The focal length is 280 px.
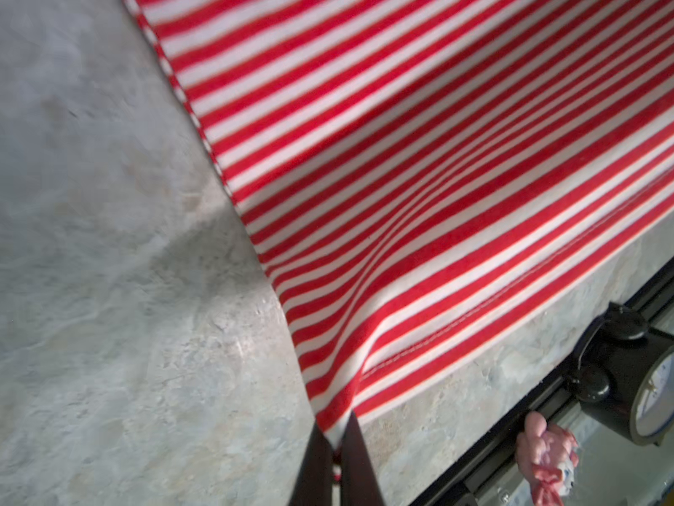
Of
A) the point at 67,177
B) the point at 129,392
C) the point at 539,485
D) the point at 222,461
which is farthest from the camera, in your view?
the point at 539,485

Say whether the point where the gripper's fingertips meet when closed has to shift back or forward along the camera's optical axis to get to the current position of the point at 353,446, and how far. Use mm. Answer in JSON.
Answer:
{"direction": "back", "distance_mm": 20}

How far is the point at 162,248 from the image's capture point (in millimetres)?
120

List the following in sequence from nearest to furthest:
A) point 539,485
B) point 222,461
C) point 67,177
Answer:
point 67,177 < point 222,461 < point 539,485

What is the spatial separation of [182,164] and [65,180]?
0.04 m

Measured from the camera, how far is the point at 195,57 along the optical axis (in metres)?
0.10

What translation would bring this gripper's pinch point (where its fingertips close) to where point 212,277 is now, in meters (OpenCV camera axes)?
(-0.055, -0.042, 0.038)

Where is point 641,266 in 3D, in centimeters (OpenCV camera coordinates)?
(30.1, 1.2, 28.6)

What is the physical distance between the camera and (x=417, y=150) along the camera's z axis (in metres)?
0.13

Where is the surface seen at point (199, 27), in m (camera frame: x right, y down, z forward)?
(-0.050, -0.077, 0.104)

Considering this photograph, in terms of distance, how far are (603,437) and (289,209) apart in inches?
18.49

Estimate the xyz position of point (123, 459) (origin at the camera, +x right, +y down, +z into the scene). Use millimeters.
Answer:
(-105, 94, 134)

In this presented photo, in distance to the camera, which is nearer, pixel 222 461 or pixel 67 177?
pixel 67 177

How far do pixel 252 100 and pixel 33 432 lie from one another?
0.16m

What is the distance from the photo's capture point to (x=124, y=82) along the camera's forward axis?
102 millimetres

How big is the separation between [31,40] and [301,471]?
147mm

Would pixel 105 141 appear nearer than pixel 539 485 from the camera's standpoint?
Yes

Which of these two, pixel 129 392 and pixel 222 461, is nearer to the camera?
pixel 129 392

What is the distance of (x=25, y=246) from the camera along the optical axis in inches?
4.01

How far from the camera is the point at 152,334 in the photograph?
0.13 metres

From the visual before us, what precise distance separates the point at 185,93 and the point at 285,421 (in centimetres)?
16.2

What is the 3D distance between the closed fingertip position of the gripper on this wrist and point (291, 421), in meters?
0.09

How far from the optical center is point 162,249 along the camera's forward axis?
12.0 cm

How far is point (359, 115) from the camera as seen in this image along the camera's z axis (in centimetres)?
12.6

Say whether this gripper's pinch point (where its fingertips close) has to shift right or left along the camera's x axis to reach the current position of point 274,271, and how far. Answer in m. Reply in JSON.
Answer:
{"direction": "left", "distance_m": 0.026}

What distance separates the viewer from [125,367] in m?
0.12

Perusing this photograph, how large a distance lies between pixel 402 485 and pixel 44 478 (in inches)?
8.83
